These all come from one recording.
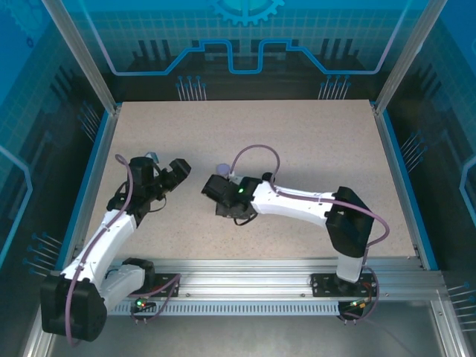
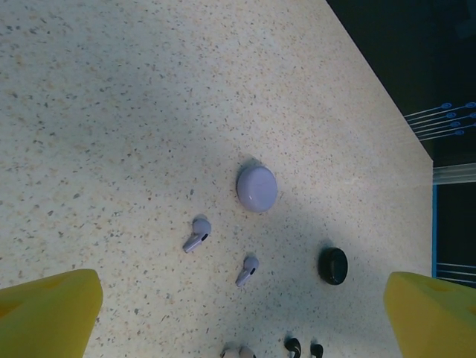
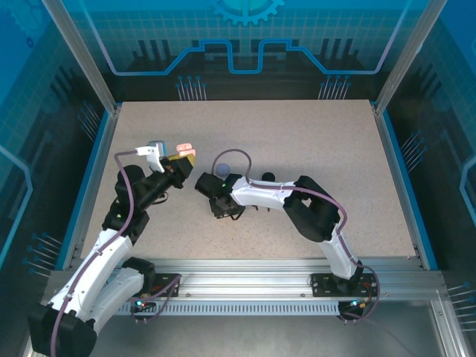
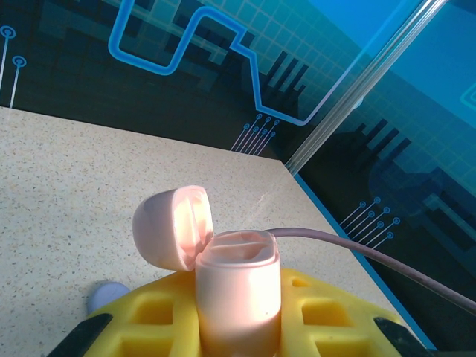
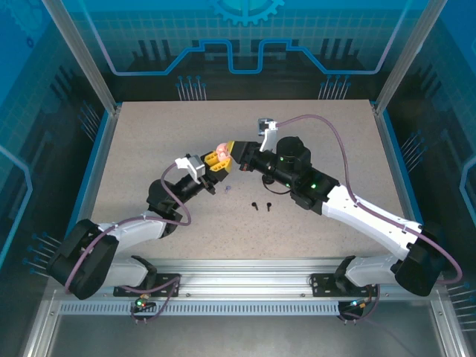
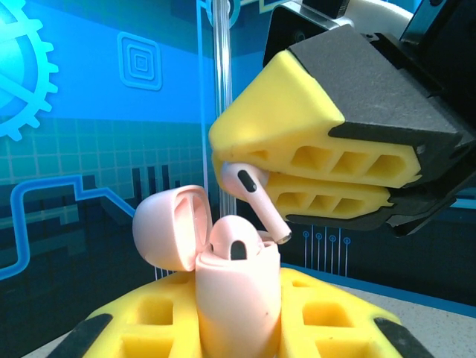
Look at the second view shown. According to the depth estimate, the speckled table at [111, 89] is 22.4 centimeters from the camera.
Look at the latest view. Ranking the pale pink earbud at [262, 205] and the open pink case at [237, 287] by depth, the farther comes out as the pale pink earbud.
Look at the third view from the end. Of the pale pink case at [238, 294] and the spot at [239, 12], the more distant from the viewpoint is the spot at [239, 12].
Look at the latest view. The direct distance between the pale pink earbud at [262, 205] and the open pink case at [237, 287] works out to 3.1 centimeters.
